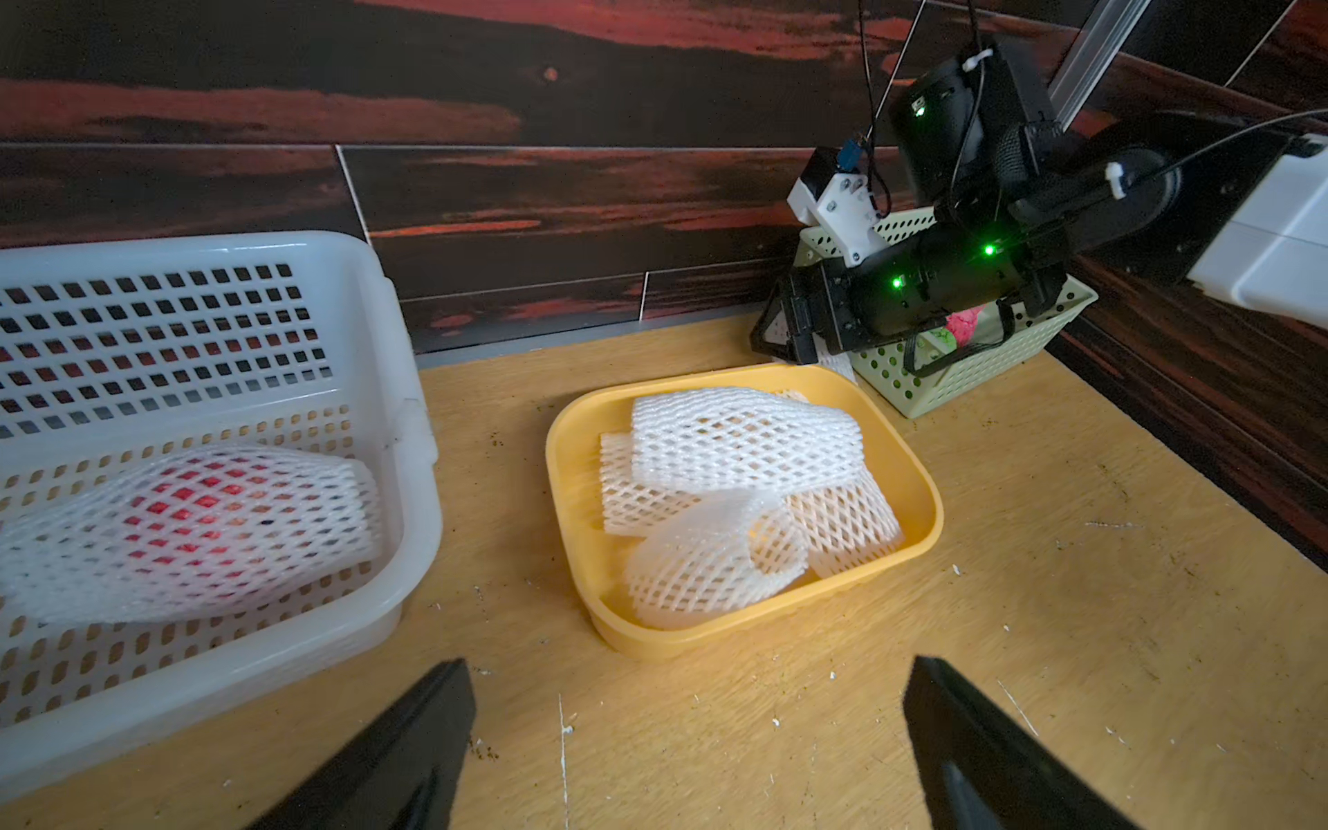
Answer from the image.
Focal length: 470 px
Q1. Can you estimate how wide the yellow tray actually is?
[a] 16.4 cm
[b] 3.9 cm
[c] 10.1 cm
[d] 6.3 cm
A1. [a] 16.4 cm

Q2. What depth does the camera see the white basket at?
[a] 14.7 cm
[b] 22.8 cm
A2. [b] 22.8 cm

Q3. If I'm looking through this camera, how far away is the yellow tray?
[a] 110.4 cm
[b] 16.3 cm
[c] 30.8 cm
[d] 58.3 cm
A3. [c] 30.8 cm

